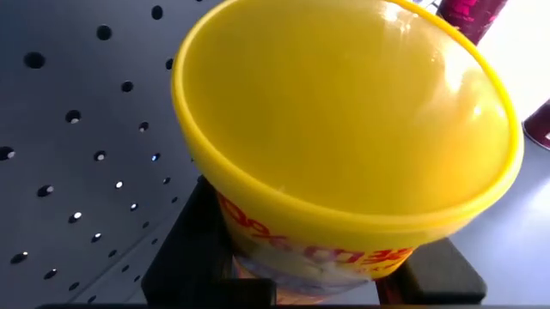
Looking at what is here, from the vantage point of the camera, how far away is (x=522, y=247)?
0.827ft

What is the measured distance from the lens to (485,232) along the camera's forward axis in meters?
0.262

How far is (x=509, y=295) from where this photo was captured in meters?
0.225

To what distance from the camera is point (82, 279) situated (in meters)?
0.182

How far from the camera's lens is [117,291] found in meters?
0.212

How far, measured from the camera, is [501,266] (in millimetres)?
241

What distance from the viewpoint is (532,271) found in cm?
23.8

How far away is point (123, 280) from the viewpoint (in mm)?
211
